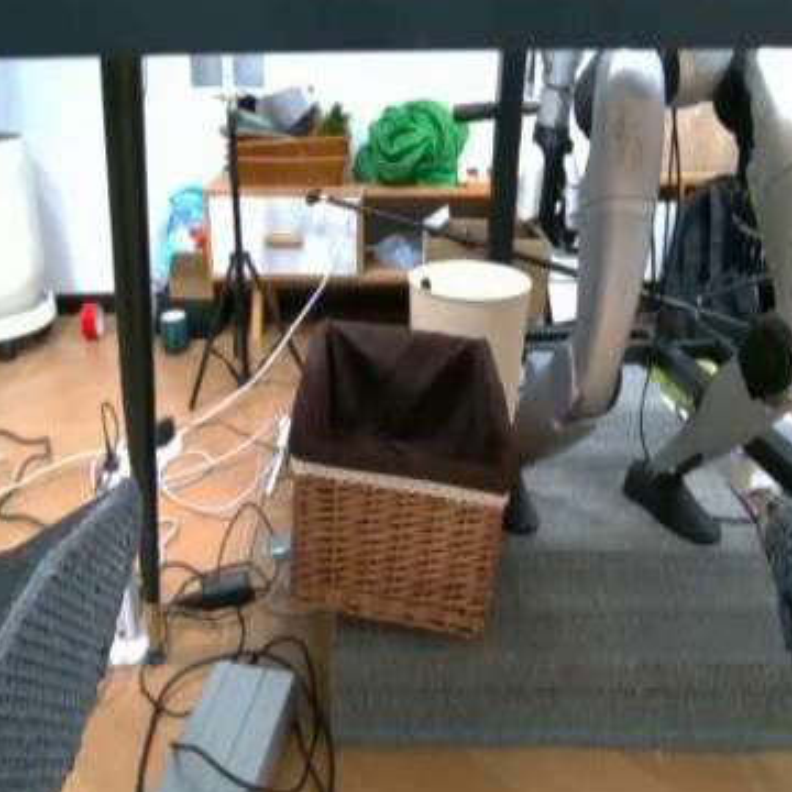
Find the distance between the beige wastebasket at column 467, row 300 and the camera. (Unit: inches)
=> Maybe 51.3 in.
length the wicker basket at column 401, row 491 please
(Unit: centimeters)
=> It measures roughly 29.2 cm.
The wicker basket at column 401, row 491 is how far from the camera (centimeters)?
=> It's 96.3 cm away.
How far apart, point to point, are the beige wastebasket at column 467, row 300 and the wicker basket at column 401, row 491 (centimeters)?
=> Approximately 44.9 cm.
